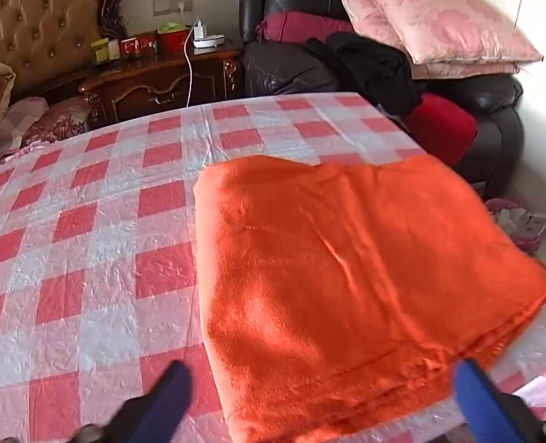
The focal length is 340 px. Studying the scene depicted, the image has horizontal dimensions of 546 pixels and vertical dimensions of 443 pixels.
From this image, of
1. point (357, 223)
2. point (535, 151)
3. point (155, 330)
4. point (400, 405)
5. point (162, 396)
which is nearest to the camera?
point (162, 396)

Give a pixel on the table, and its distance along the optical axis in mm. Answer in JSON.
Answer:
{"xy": [52, 262], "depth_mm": 315}

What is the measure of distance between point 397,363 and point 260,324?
98 millimetres

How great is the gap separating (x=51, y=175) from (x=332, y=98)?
51.3 centimetres

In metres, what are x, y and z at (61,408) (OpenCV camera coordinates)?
(-0.174, 0.134, 0.198)

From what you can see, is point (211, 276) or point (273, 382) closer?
point (273, 382)

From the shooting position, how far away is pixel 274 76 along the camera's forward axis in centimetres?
80.3

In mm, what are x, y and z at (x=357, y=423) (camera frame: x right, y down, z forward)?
(49, 122, 175)

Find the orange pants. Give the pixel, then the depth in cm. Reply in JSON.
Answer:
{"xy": [348, 289], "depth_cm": 25.2}

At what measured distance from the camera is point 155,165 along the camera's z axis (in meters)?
0.439

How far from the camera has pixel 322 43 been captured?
0.942m

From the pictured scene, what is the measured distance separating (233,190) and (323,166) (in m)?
0.100

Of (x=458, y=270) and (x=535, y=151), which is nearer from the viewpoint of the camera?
(x=458, y=270)

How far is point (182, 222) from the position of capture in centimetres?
34.8

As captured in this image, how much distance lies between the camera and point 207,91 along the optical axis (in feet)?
3.769

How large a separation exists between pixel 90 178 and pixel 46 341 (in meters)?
0.257

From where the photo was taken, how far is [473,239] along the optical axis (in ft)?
0.908

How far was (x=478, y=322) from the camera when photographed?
0.203m

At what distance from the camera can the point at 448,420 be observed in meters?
0.185
